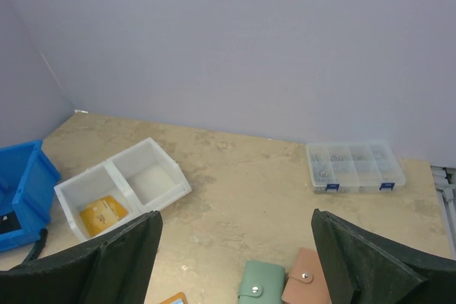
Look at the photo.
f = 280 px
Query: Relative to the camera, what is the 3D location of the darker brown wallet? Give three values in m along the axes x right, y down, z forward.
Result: (0.110, 0.230, 0.462)
